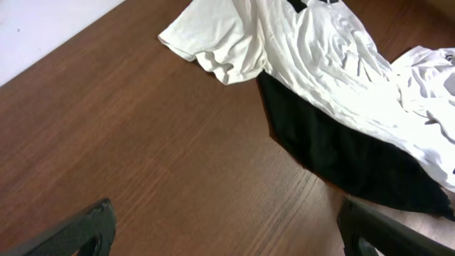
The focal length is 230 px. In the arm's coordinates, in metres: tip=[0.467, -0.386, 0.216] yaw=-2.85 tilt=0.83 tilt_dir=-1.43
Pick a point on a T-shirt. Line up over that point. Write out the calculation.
T-shirt: at (307, 43)
Spot straight below the gripper: (199, 213)
Offset right in the image ≈ 0.167 m
Offset up in the image ≈ 0.275 m
Image right, in the arm's axes = (cos(yaw), sin(yaw)) = (cos(-2.85), sin(-2.85)) = (-0.958, -0.287)
Image up, in the arm's axes = (-sin(yaw), cos(yaw)) = (0.287, -0.958)
Move = offset right × image right + offset up × image up = 0.167 × (-0.958, -0.287) + 0.275 × (0.287, -0.958) = (-0.081, -0.311) m
Target = tip + move = (0.467, -0.386) + (-0.081, -0.311) = (0.386, -0.697) m
Distance to move = √((-0.081)² + (-0.311)²) = 0.321 m
Lined up before the move (within 0.02 m)? 0.321 ≥ 0.02, so no
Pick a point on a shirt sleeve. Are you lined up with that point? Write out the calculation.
Shirt sleeve: at (214, 35)
Spot straight below the gripper: (199, 213)
Offset right in the image ≈ 0.009 m
Offset up in the image ≈ 0.283 m
Image right, in the arm's axes = (cos(yaw), sin(yaw)) = (cos(-2.85), sin(-2.85)) = (-0.958, -0.287)
Image up, in the arm's axes = (-sin(yaw), cos(yaw)) = (0.287, -0.958)
Move = offset right × image right + offset up × image up = 0.009 × (-0.958, -0.287) + 0.283 × (0.287, -0.958) = (0.073, -0.274) m
Target = tip + move = (0.467, -0.386) + (0.073, -0.274) = (0.540, -0.660) m
Distance to move = √(0.073² + (-0.274)²) = 0.284 m
Lined up (within 0.02 m)? 0.284 ≥ 0.02, so no
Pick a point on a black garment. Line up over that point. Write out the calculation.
Black garment: at (360, 163)
Spot straight below the gripper: (199, 213)
Offset right in the image ≈ 0.231 m
Offset up in the image ≈ 0.072 m
Image right, in the arm's axes = (cos(yaw), sin(yaw)) = (cos(-2.85), sin(-2.85)) = (-0.958, -0.287)
Image up, in the arm's axes = (-sin(yaw), cos(yaw)) = (0.287, -0.958)
Move = offset right × image right + offset up × image up = 0.231 × (-0.958, -0.287) + 0.072 × (0.287, -0.958) = (-0.201, -0.135) m
Target = tip + move = (0.467, -0.386) + (-0.201, -0.135) = (0.266, -0.521) m
Distance to move = √((-0.201)² + (-0.135)²) = 0.242 m
Lined up before the move (within 0.02 m)? 0.242 ≥ 0.02, so no
